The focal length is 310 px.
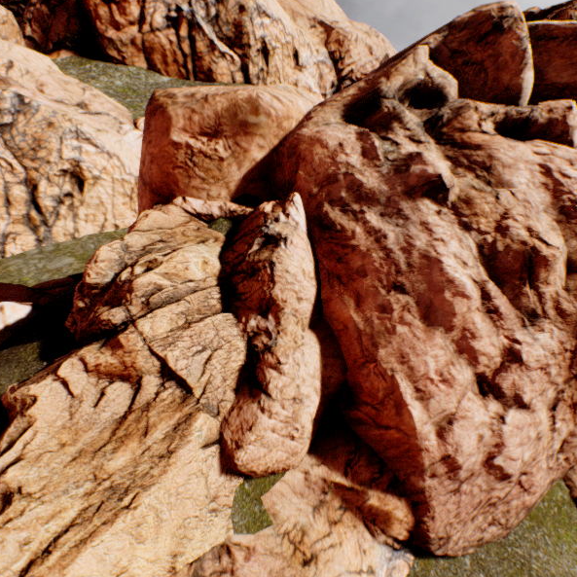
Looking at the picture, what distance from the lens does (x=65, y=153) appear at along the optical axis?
17691 mm

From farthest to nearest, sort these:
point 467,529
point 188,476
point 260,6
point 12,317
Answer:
point 260,6
point 12,317
point 467,529
point 188,476

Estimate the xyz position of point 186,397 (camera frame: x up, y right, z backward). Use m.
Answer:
(-2.00, -1.88, -5.65)

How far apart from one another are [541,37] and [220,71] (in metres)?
53.1

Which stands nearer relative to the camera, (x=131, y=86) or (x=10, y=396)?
(x=10, y=396)

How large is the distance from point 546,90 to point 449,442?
9789 mm

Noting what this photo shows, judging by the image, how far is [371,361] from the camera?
18.5 ft

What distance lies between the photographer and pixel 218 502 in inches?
206

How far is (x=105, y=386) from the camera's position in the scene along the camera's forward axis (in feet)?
18.2

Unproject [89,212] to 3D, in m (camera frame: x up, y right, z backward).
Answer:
(4.70, -12.39, -19.08)

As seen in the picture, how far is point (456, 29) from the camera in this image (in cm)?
810

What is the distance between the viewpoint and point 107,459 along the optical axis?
16.4 feet

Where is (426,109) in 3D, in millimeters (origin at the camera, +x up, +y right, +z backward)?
(4130, 3181, -7278)

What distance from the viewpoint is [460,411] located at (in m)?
5.13

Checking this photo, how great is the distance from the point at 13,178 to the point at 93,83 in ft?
118

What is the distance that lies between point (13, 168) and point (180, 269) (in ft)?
56.8

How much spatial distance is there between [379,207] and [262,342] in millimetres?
3587

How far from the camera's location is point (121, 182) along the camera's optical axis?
20.0 meters

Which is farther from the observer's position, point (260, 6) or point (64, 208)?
point (260, 6)

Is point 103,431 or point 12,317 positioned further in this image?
point 12,317

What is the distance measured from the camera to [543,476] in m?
5.74

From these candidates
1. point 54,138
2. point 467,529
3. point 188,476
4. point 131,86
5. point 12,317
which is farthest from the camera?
point 131,86

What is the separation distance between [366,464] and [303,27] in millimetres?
81849
